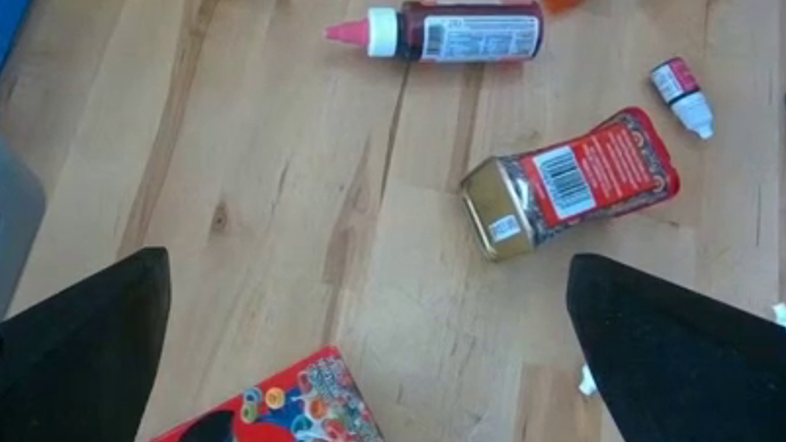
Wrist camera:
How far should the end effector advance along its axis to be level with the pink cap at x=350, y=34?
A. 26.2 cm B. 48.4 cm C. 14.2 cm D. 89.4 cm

A.

